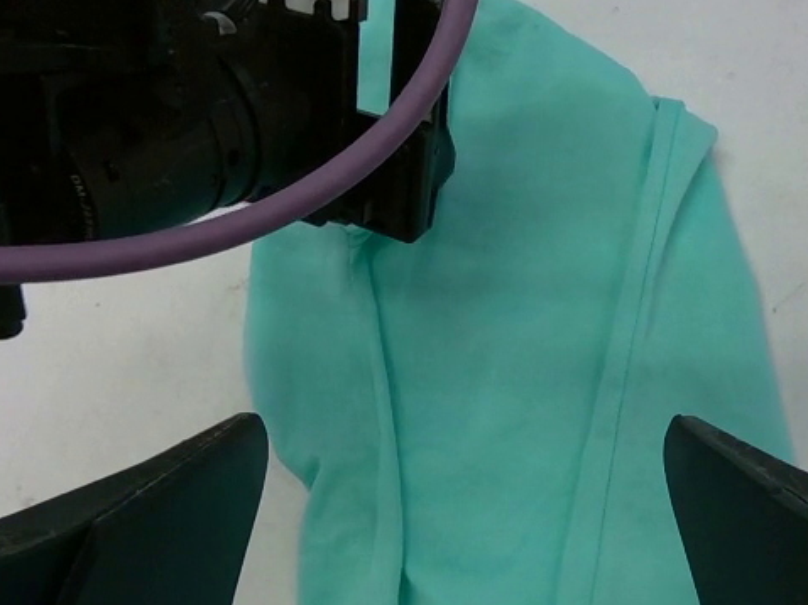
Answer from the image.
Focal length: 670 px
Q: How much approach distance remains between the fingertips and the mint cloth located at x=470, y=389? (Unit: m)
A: 0.125m
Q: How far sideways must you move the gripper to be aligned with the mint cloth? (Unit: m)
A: 0.006m right
